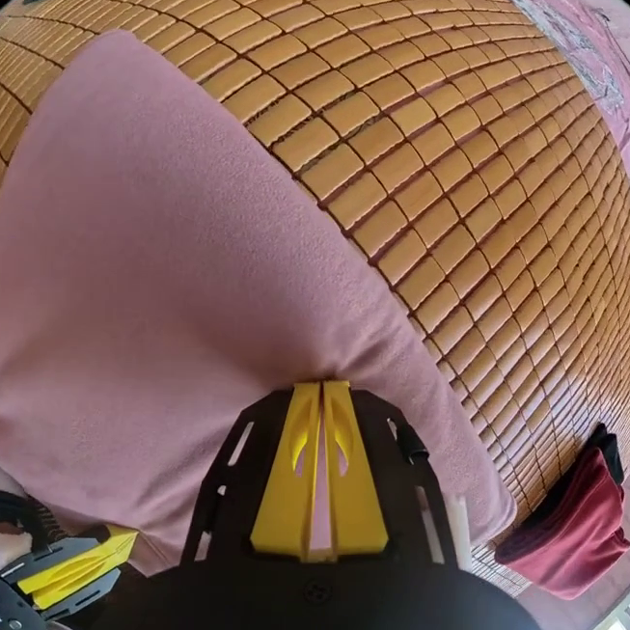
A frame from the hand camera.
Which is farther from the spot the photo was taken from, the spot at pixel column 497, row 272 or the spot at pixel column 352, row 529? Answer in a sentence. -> That's the spot at pixel column 497, row 272.
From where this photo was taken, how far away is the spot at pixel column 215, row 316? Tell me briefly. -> Maybe 5.0 inches.
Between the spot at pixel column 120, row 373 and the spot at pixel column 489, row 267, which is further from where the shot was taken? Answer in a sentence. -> The spot at pixel column 489, row 267 is more distant.
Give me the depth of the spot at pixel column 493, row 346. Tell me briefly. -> Somewhere near 7.9 inches.
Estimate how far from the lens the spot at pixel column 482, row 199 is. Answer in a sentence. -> I'd say 7.2 inches.
